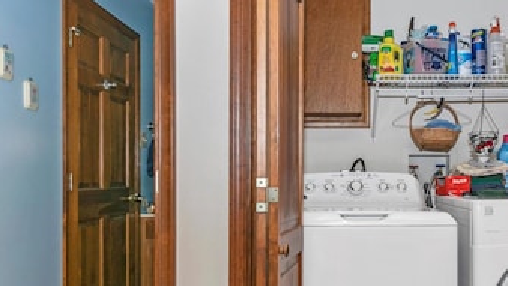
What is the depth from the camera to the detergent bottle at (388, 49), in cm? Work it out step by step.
Edge pixels: (390, 29), (390, 74)
Actual span across the view ≈ 21.2 cm
Span in the image = 74 − 29 = 45 px
Focal length ≈ 650 px
Distance from the camera = focal length × actual span / span in the image = 650 × 21.2 / 45 = 306.2 cm
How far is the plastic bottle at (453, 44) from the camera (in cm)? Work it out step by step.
Edge pixels: (453, 21), (453, 74)
Actual span across the view ≈ 24.4 cm
Span in the image = 74 − 21 = 53 px
Distance from the camera = focal length × actual span / span in the image = 650 × 24.4 / 53 = 299.2 cm
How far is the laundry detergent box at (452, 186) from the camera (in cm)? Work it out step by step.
Edge pixels: (435, 185), (471, 185)
Actual span across the view ≈ 15.4 cm
Span in the image = 471 − 435 = 36 px
Distance from the camera = focal length × actual span / span in the image = 650 × 15.4 / 36 = 278.1 cm
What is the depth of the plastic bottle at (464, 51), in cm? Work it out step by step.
Edge pixels: (463, 32), (465, 76)
Actual span across the view ≈ 19.9 cm
Span in the image = √((465 − 463)² + (76 − 32)²) = 44 px
Distance from the camera = focal length × actual span / span in the image = 650 × 19.9 / 44 = 294.0 cm
